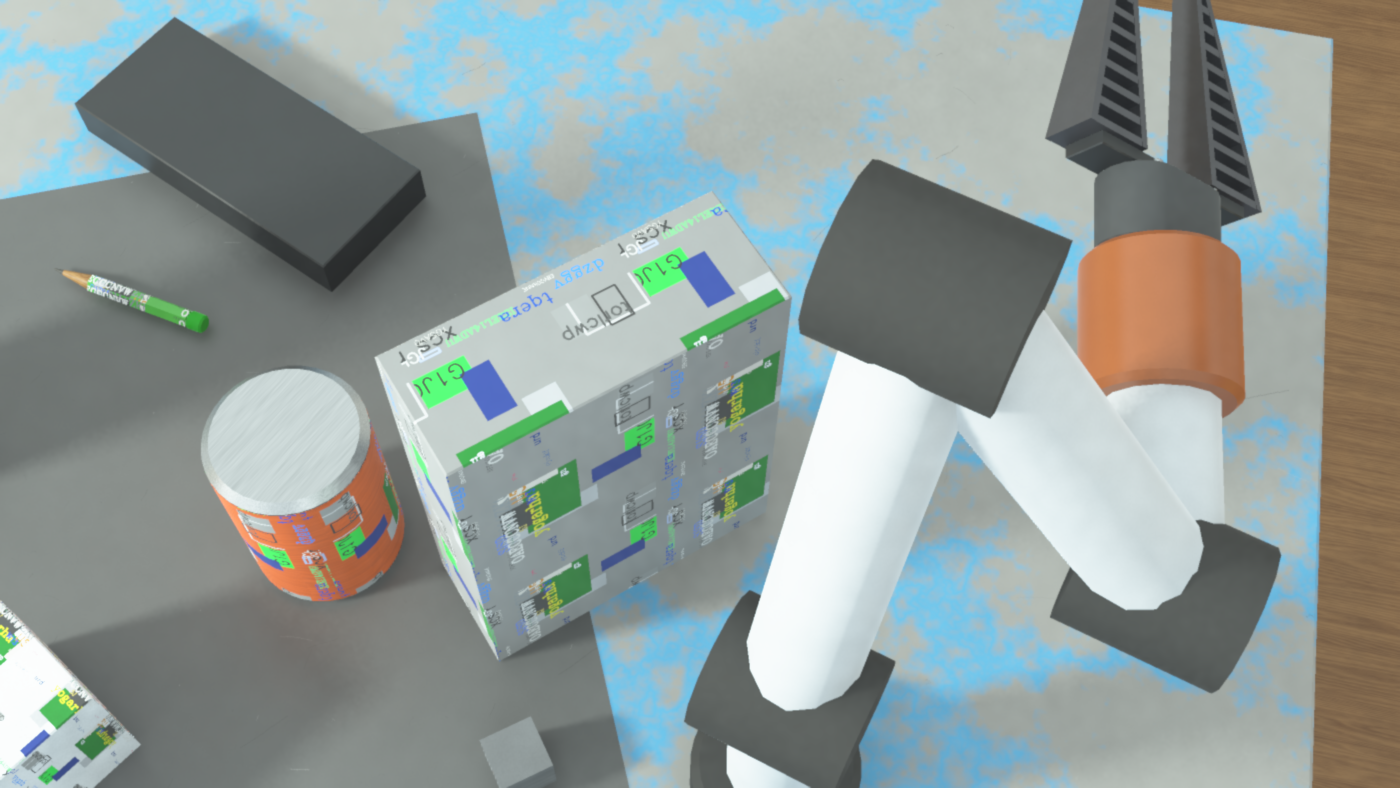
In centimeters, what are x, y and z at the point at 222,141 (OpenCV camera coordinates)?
(-26.3, -13.9, 88.3)

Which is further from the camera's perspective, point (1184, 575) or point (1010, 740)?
point (1010, 740)

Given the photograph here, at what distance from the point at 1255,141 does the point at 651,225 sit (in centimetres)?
44.9

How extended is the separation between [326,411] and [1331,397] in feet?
4.11

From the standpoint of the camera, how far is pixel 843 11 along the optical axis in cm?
96.8

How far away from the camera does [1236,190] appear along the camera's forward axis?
0.67m

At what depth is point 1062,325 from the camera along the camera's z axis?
86.4 cm

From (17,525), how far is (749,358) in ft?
1.30

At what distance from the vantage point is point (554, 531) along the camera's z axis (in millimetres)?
683

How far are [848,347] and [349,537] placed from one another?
33.2cm

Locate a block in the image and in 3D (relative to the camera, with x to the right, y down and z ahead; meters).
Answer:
(518, 757), at (-0.082, 0.164, 0.722)

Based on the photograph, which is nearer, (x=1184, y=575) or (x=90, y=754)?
(x=1184, y=575)

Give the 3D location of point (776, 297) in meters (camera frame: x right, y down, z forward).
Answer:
(0.030, -0.038, 0.628)

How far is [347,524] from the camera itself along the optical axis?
2.363ft

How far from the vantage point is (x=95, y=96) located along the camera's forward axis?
0.90 metres

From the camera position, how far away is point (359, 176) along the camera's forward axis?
0.87 m

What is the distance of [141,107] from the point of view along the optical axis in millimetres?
893

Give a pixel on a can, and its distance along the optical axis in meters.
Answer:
(304, 481), 0.692 meters

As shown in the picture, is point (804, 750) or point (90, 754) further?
point (90, 754)
